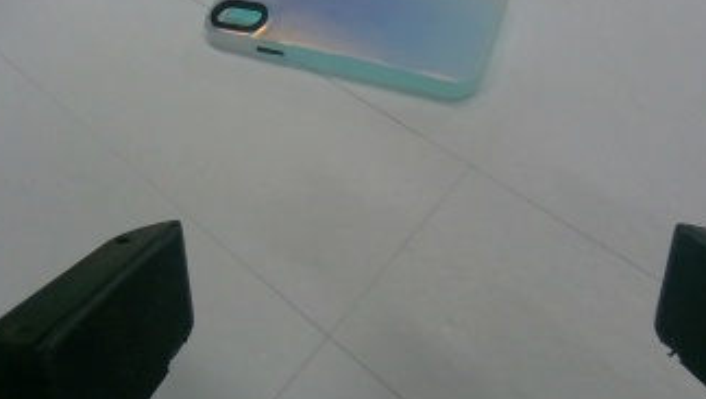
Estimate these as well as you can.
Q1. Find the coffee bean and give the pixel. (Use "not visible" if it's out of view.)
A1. not visible

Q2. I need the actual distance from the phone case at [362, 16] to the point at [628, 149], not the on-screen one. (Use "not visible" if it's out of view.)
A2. approximately 13.8 cm

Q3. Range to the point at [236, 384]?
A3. approximately 17.6 cm

